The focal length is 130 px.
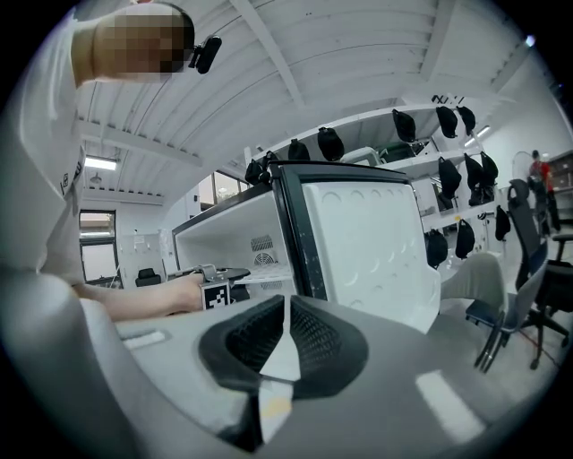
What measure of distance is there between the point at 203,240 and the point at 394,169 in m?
1.12

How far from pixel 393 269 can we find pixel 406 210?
6.65 inches

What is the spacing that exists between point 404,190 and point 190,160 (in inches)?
109.59

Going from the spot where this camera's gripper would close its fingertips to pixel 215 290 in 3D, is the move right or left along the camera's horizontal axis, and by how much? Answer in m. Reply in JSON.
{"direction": "left", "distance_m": 0.108}

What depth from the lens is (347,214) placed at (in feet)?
0.69

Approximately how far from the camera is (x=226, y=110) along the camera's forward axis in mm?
1358

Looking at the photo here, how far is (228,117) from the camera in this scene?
1.48m

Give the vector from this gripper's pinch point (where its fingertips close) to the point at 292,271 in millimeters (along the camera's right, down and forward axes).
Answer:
(14, 3, 64)

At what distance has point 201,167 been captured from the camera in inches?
84.13

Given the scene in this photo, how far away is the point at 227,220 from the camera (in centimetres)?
32.3

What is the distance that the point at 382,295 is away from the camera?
21.6 cm

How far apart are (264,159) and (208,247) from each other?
2.614 ft

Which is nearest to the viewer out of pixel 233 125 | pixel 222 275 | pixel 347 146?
pixel 222 275

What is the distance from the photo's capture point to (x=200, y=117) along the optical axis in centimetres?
130.9

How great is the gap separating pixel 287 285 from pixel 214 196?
17.570 ft

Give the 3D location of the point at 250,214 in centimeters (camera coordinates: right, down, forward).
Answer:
(-8.7, -3.2, 31.3)

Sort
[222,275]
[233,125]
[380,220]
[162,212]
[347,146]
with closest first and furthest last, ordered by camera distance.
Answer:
[380,220], [222,275], [347,146], [233,125], [162,212]

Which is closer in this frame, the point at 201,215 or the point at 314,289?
the point at 314,289

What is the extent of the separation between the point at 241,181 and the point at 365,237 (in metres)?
6.90

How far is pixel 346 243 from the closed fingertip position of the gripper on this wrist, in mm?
144

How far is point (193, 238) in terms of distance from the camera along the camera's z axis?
0.40 metres

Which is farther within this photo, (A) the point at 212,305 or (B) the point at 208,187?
(B) the point at 208,187

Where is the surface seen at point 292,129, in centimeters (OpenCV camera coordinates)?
(8.8, -151.5, 179.3)

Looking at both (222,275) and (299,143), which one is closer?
(222,275)

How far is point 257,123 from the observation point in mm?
1678

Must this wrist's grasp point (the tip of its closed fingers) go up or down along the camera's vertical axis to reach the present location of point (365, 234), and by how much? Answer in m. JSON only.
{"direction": "up", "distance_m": 0.042}

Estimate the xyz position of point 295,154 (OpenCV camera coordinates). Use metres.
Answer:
(0.062, -0.493, 0.834)
